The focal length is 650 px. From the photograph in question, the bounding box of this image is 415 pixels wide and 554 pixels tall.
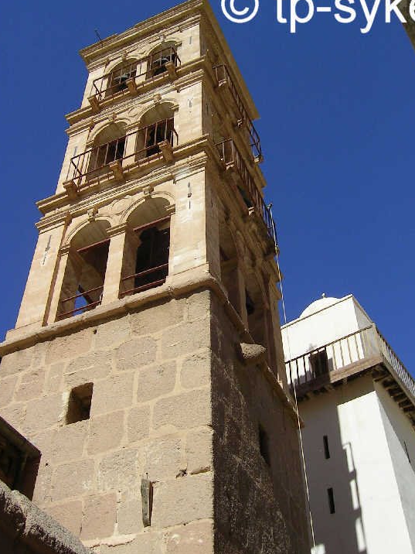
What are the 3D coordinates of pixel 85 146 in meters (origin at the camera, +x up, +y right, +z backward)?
(2.84, -2.67, -14.20)

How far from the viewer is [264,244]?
1339 centimetres

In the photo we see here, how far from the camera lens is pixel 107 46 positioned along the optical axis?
714 inches

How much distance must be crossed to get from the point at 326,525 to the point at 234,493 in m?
7.34

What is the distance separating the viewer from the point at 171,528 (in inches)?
252

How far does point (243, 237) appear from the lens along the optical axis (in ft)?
40.6

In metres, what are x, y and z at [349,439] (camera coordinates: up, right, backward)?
(-3.61, 3.16, -14.34)

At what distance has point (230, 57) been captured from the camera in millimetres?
17884

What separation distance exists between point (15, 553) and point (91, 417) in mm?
4086

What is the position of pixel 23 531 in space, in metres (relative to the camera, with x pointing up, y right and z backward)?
(-1.52, -1.10, -3.86)

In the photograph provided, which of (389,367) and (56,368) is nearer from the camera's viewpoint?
(56,368)

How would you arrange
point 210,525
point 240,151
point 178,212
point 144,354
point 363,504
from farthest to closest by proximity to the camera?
point 240,151 > point 363,504 > point 178,212 > point 144,354 > point 210,525

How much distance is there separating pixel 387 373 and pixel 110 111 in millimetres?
8777

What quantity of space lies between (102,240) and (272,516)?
597 centimetres

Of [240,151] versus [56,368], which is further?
[240,151]

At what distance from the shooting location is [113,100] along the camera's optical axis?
1526cm

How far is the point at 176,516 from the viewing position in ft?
21.2

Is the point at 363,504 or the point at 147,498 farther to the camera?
the point at 363,504

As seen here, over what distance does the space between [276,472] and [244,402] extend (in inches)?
46.4

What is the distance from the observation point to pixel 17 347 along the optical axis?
9.57 m

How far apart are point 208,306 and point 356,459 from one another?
726 cm

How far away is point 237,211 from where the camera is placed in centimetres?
1246

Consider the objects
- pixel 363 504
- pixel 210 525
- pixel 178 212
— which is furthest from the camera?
pixel 363 504
